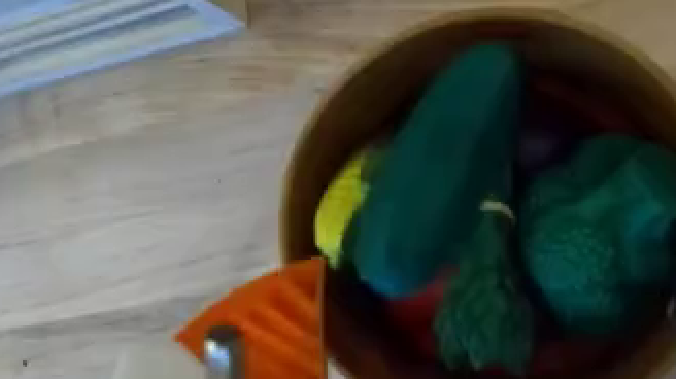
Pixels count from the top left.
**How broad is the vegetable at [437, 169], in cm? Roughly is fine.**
4 cm

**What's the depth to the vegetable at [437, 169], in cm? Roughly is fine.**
24 cm

